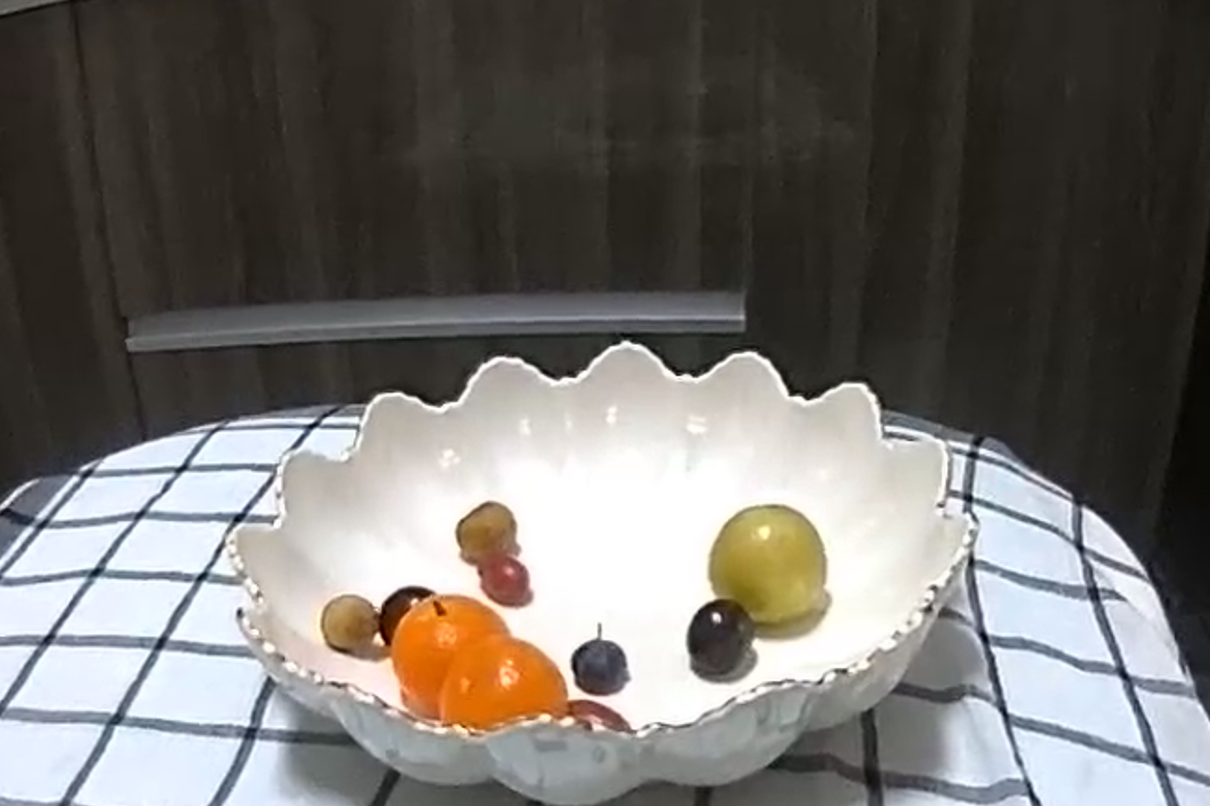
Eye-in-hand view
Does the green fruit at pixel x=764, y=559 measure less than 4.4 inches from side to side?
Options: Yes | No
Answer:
Yes
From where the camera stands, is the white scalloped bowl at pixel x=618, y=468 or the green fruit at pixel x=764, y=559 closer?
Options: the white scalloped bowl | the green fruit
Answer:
the green fruit
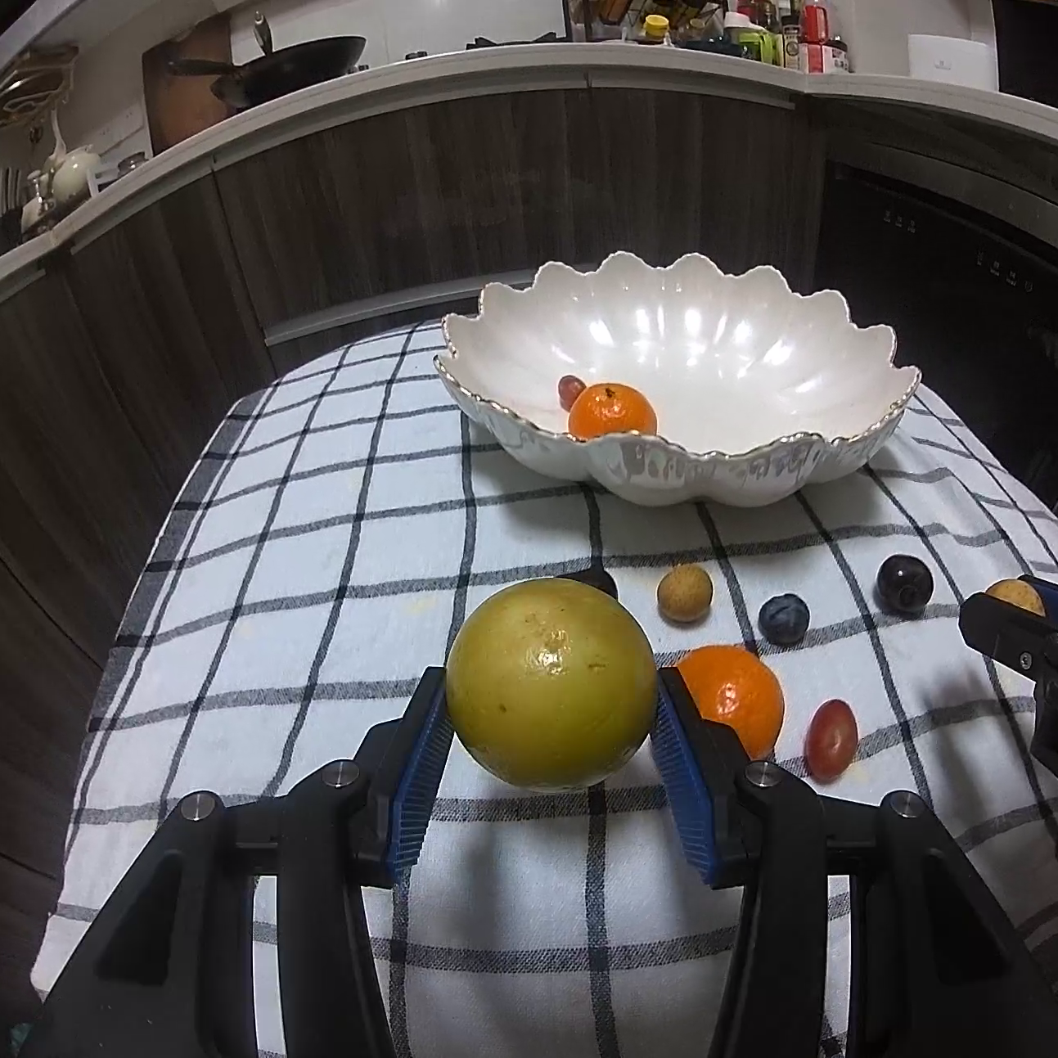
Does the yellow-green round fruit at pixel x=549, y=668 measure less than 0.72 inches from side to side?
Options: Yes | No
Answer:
No
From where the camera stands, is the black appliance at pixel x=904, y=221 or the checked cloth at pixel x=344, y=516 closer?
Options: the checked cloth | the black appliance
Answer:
the checked cloth
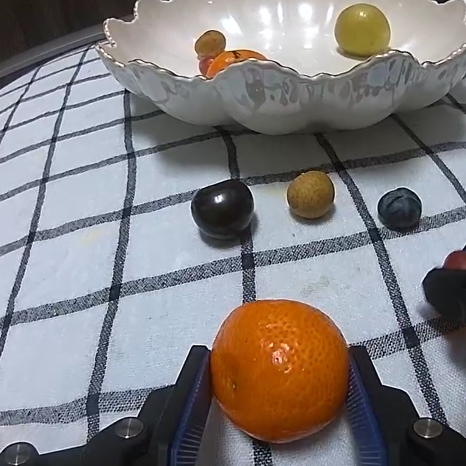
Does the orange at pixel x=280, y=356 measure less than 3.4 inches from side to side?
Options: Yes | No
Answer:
Yes
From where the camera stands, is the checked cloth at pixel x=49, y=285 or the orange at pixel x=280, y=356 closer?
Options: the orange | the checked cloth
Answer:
the orange
